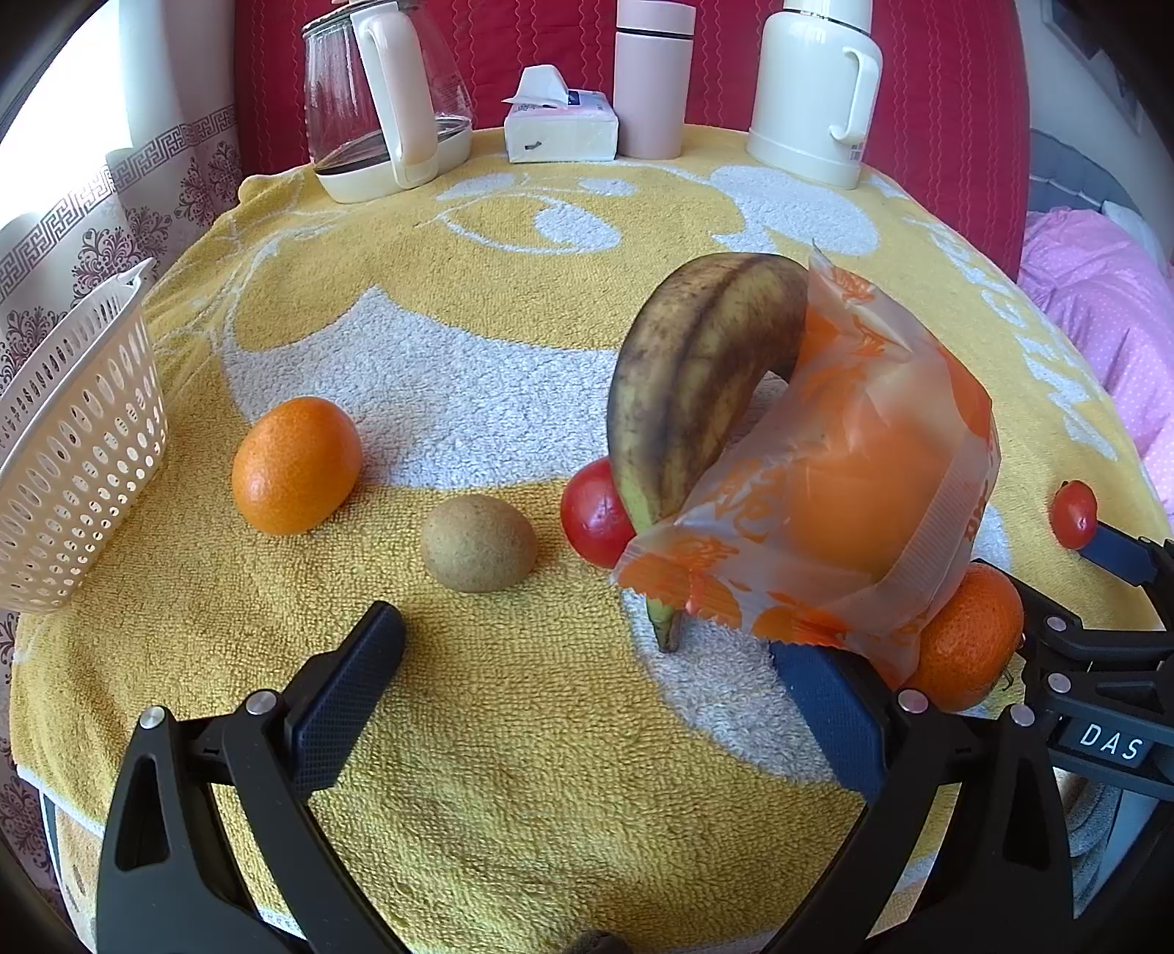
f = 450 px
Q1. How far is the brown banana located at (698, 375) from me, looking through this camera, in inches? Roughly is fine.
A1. 3 in.

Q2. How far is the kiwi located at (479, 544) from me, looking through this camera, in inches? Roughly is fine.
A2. 4 in.

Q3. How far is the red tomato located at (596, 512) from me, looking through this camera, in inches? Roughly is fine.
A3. 4 in.

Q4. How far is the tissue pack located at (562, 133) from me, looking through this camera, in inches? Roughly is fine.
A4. 11 in.

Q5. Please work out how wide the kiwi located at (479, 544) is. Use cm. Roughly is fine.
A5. I'd estimate 3 cm.

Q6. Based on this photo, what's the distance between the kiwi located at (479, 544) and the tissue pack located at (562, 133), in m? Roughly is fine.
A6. Just about 0.35 m.

